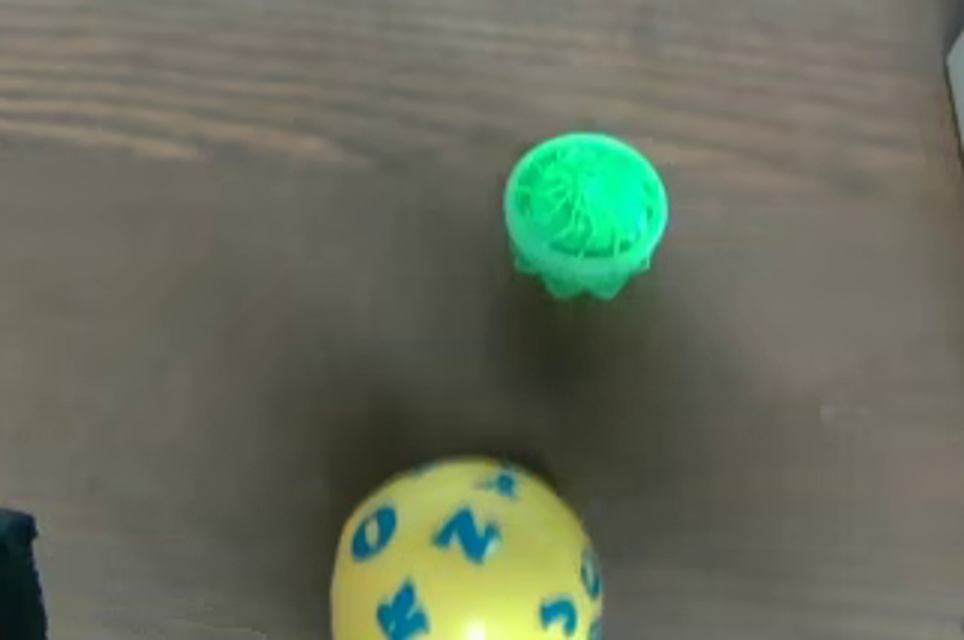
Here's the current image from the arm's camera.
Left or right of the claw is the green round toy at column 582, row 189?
Right, that's it.
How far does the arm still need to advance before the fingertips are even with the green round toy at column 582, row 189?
I'd say 21 cm.
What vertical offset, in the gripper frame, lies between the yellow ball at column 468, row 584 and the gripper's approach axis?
Estimate: 9 cm down.
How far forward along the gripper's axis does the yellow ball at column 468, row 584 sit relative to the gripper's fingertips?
About 9 cm along the axis.
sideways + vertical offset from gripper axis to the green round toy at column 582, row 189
The gripper should go 3 cm right and 5 cm down.
